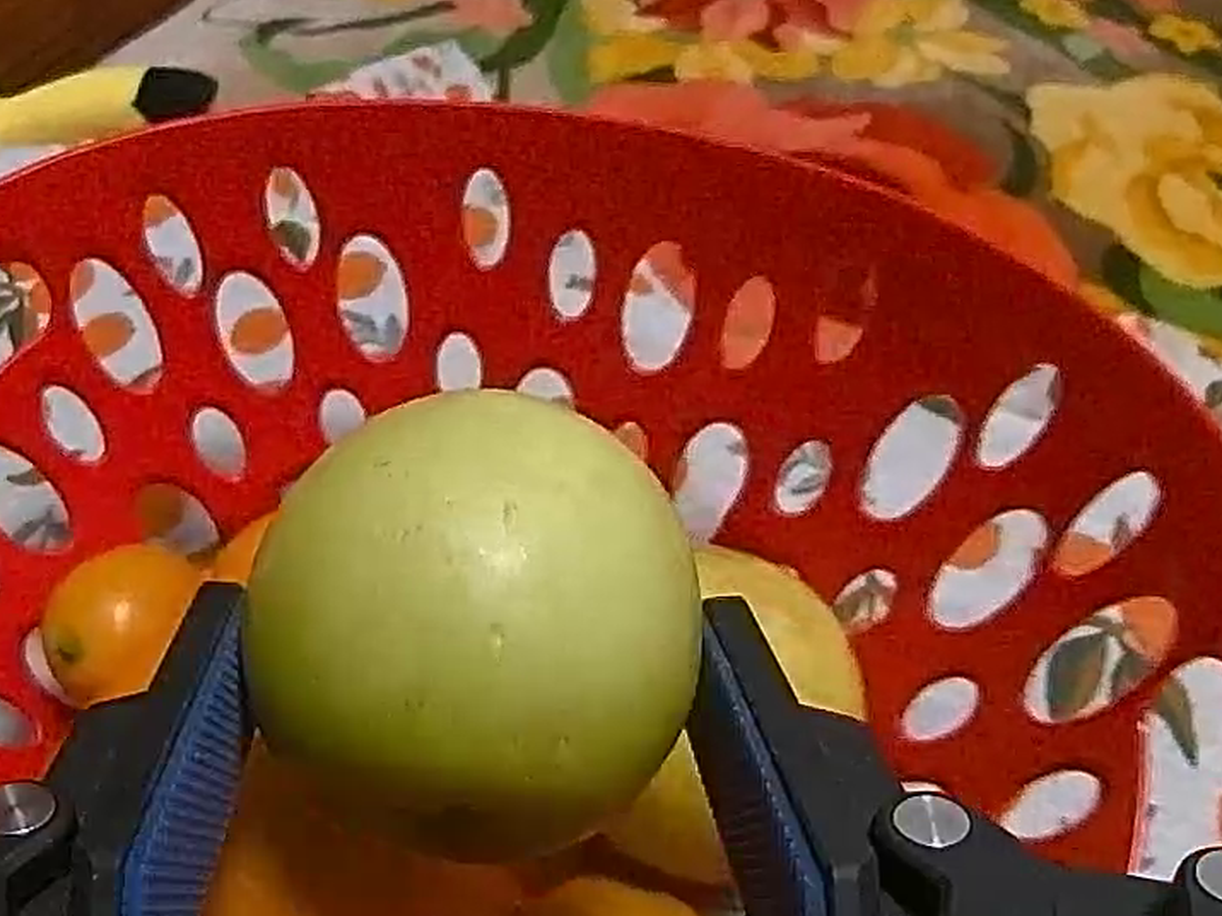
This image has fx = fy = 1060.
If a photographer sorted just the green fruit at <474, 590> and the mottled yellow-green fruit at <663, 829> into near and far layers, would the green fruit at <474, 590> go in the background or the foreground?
the foreground
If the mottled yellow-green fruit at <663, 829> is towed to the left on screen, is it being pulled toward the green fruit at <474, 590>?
yes
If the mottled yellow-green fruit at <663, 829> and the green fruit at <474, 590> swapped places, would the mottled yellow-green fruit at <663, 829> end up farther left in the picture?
yes
